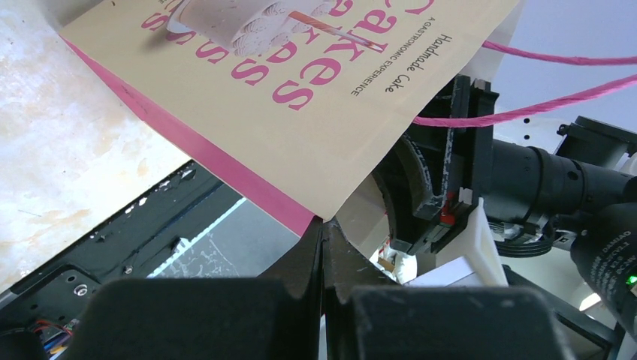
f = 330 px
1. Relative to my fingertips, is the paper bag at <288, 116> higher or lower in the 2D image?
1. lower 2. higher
2
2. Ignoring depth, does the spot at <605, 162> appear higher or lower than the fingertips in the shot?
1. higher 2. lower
1
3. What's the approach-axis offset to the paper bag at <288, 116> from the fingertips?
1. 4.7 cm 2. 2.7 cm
1
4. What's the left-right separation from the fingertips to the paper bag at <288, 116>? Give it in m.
0.017 m left
